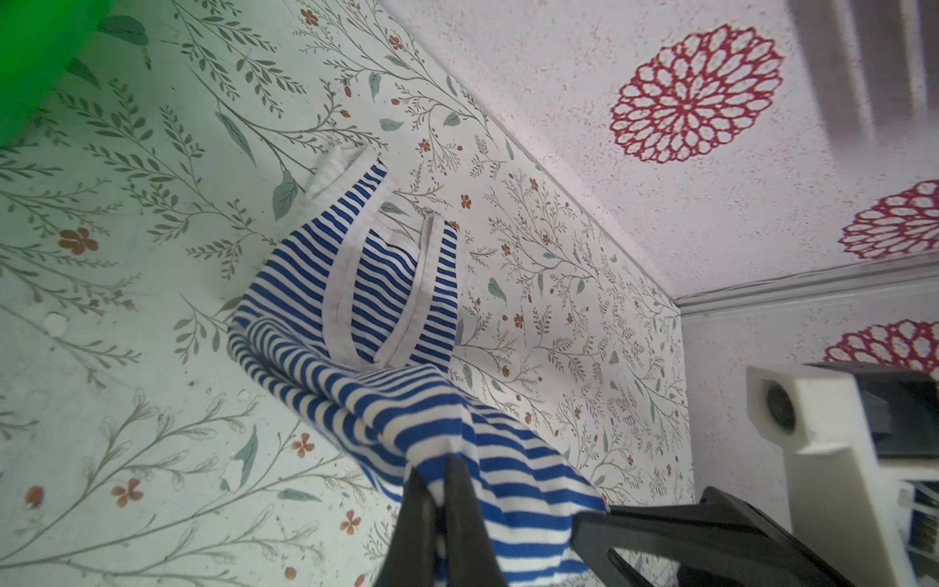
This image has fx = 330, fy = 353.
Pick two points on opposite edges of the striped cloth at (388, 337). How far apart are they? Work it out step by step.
Actual size ≈ 23.0 cm
Edge pixels: (285, 238), (572, 516)
Size in pixels = √((572 − 285)² + (516 − 238)²) = 400 px
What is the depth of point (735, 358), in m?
0.67
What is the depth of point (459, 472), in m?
0.09
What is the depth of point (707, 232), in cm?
57.8
